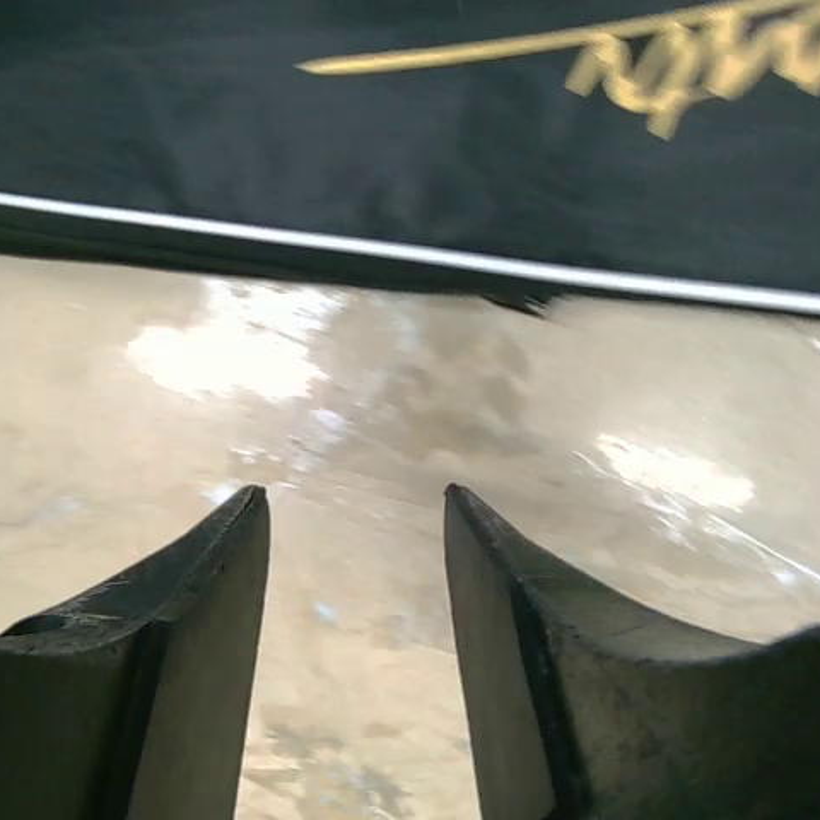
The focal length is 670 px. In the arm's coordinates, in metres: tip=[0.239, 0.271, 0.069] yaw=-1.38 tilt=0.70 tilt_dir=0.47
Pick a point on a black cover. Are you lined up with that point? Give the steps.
Black cover: pixel (701, 152)
Going straight down, the gripper lands at: (398, 441)
Error right in the image ~ 0.069 m
Error up in the image ~ 0.074 m
Image right, in the arm's axes = (cos(yaw), sin(yaw)) = (cos(-1.38), sin(-1.38)) = (0.190, -0.982)
Image up, in the arm's axes = (-sin(yaw), cos(yaw)) = (0.982, 0.190)
Move = error right * image right + error up * image up = 0.069 * (0.190, -0.982) + 0.074 * (0.982, 0.190) = (0.086, -0.054) m
Target = tip + move = (0.239, 0.271) + (0.086, -0.054) = (0.325, 0.217) m
Distance to move = sqrt(0.086**2 + (-0.054)**2) = 0.102 m
Lined up (within 0.02 m)? 0.102 >= 0.02, so no
